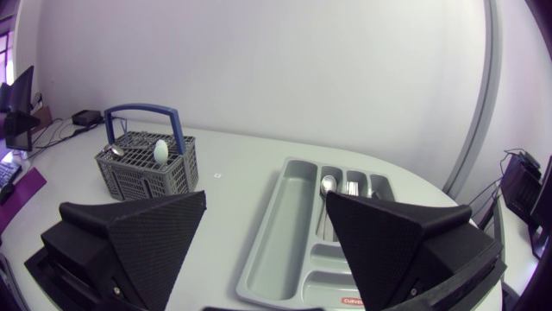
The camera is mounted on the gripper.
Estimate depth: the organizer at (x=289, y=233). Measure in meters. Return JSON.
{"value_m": 0.352}
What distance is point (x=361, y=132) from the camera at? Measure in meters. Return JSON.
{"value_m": 0.670}
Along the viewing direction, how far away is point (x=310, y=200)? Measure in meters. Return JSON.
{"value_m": 0.414}
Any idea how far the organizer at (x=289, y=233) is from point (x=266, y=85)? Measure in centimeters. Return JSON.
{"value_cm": 48.9}
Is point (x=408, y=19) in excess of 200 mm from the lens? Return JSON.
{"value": true}
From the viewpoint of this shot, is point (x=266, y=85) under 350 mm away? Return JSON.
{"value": false}
